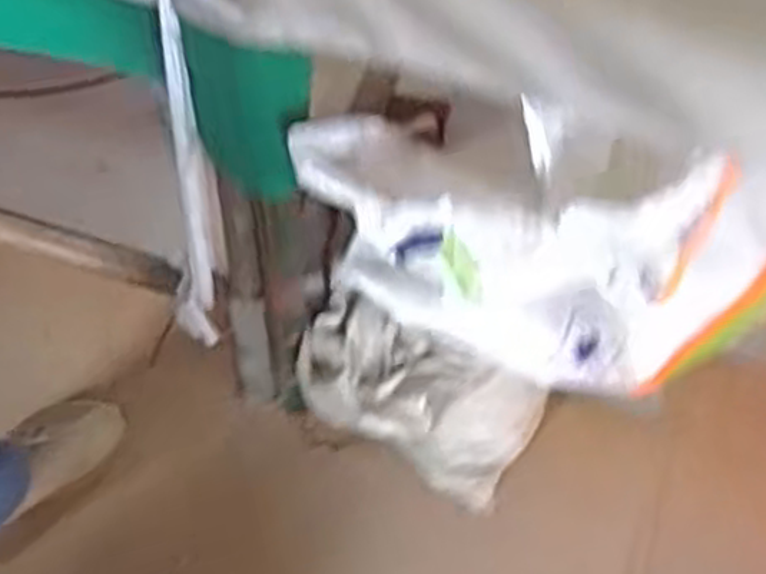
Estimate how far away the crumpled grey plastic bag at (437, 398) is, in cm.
110.6
